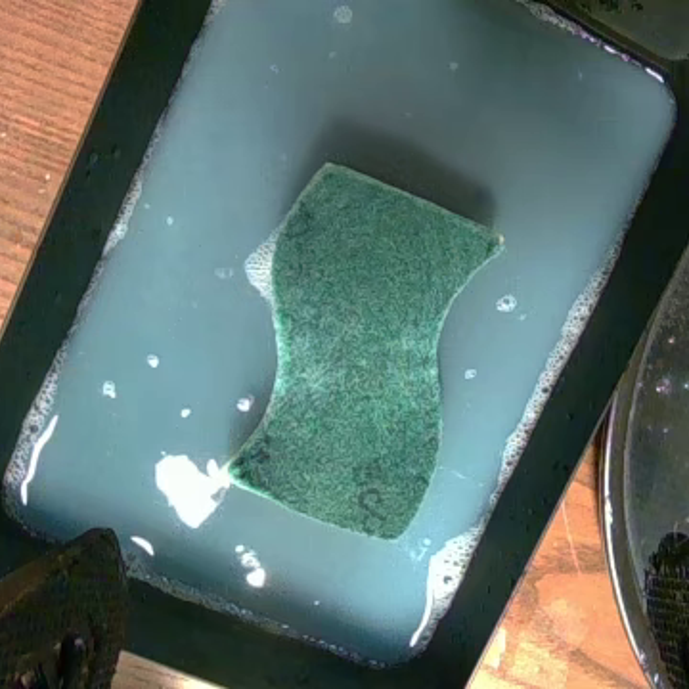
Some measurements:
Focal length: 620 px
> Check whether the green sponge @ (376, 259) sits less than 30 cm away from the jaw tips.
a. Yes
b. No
a
